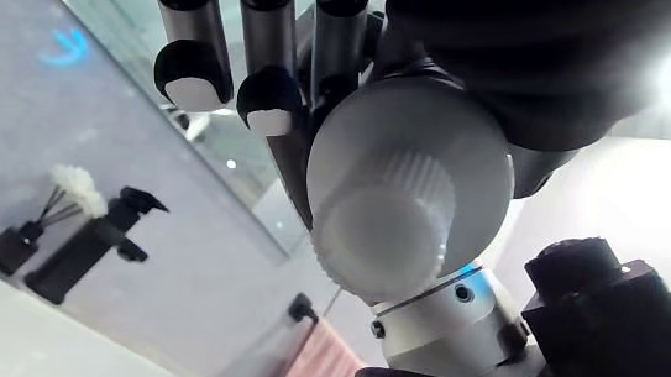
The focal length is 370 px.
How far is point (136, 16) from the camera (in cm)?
53.0
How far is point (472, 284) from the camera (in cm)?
11.1
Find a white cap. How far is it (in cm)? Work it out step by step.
Pixel: (382, 224)
Opposite edges: (366, 297), (398, 150)
Span in the image = √((398 - 366)² + (297 - 150)²) = 150 px
Physical span ≈ 3.5 cm
Distance = focal length · physical span / span in the image = 370 · 3.5 / 150 = 8.6 cm
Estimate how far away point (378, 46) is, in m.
0.127
